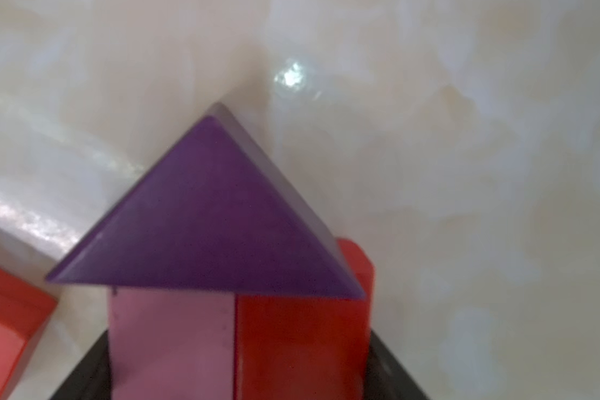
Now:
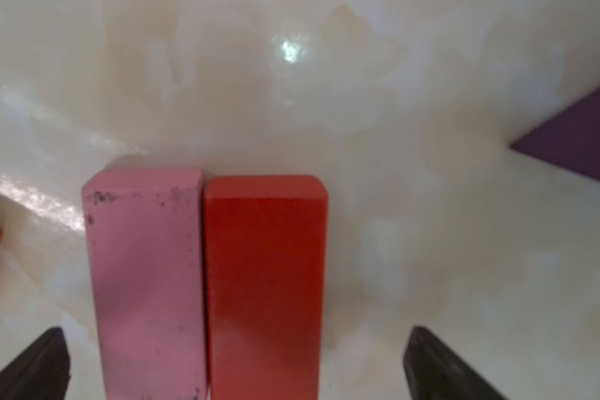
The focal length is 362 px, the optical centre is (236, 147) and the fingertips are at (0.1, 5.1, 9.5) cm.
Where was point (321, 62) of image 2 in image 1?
[420, 142]
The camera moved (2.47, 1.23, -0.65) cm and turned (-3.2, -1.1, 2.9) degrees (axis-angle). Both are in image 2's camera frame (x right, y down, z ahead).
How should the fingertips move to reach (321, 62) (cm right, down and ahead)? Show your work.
Match in image 1: (420, 142)
Lens distortion: small
With the camera's turn undone = (420, 142) rotated by (3.2, 1.1, -2.9) degrees = (428, 112)
Parallax in x = 428 − 321 = 107 px
Pixels from centre = 428 − 236 = 192 px
Depth = (focal length × move right − pixels from centre × move ahead) / parallax = (362 × 2.47 − 192 × (-0.65)) / 107 = (894.14 − (-124.8)) / 107 = 1018.94 / 107 = 9.5 cm
Right of the camera = (x − centre x) × depth / focal length = (321 − 236) × 9.5 / 362 = 2.2 cm
Down from the camera = (y − centre y) × depth / focal length = (62 − 147) × 9.5 / 362 = -2.2 cm
From the fingertips = (right, down, depth) − fingertips = (2.2, -2.2, 9.5) − (0.1, 5.1, 9.5) = (2.1, -7.3, 0.0) cm
Would closing now pinch that exact spot? no
